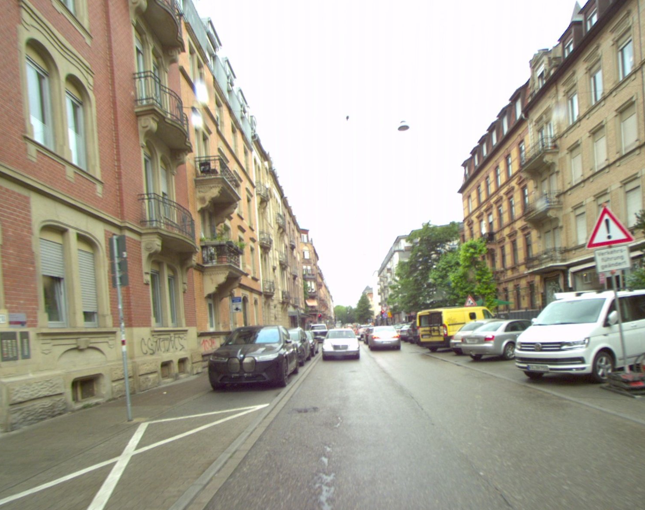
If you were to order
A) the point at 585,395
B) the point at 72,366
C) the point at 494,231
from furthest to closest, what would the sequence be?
the point at 494,231
the point at 72,366
the point at 585,395

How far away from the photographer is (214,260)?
1662cm

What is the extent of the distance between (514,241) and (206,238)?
25.7 metres

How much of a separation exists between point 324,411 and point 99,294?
20.2 ft

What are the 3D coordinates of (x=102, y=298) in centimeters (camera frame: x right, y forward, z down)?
(-521, 973, 111)

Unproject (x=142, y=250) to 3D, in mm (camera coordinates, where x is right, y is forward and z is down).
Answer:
(-4992, 11564, -54)

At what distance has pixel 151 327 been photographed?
11497mm

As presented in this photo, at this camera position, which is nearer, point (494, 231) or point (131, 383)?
point (131, 383)

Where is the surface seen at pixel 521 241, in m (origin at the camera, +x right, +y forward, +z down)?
(15.82, 30.89, -0.96)

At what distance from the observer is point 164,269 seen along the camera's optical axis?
13.0 metres

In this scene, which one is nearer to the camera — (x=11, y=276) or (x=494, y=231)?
(x=11, y=276)

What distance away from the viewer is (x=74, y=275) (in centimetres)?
897

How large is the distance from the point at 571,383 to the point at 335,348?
1038cm

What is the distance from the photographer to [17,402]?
659cm

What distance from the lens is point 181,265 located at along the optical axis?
557 inches

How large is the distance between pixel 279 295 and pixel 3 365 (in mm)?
28367

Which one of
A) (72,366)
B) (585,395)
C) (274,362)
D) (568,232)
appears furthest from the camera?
(568,232)

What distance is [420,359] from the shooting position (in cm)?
1682

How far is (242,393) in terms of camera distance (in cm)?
997

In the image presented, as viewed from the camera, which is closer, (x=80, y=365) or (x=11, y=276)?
(x=11, y=276)

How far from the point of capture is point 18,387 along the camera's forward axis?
22.3ft

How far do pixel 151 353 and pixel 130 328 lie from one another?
128cm

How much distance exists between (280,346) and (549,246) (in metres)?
23.4
